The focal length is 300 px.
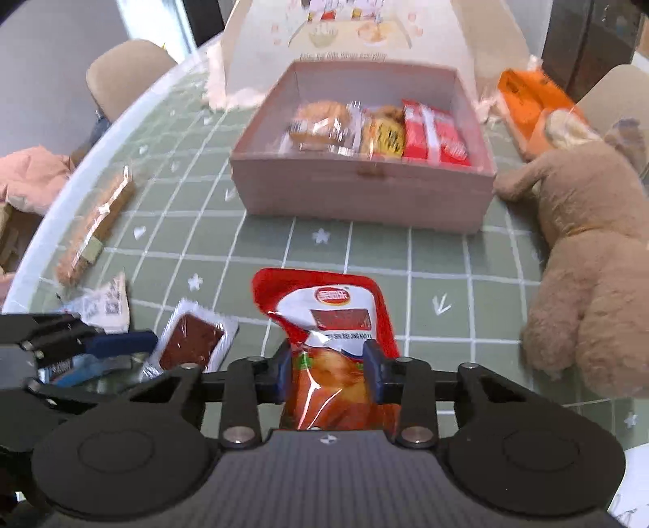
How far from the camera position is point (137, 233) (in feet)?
0.883

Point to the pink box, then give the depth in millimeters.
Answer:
[365,191], 214 millimeters

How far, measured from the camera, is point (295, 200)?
0.236 meters

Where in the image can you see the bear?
(588, 260)

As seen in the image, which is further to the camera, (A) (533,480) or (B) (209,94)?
(B) (209,94)

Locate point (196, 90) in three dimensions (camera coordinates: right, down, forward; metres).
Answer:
(-0.236, -0.328, 0.436)

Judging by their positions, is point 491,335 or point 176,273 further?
point 176,273

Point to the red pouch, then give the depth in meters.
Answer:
[325,325], 0.134 meters

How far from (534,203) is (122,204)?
445mm

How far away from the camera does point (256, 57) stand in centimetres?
34.9

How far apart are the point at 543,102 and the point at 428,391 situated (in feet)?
1.197

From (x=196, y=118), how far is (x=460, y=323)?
0.427 metres

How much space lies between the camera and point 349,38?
314mm

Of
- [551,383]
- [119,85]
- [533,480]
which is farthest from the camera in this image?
[119,85]

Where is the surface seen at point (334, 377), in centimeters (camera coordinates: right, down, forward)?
(0.3, 4.2, 11.9)

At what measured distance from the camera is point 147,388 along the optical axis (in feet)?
0.226

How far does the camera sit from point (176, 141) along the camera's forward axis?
0.349m

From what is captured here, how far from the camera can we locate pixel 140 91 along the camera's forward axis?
0.757 metres

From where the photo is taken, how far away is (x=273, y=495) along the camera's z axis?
1.56 inches

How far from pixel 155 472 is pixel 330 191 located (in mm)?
208
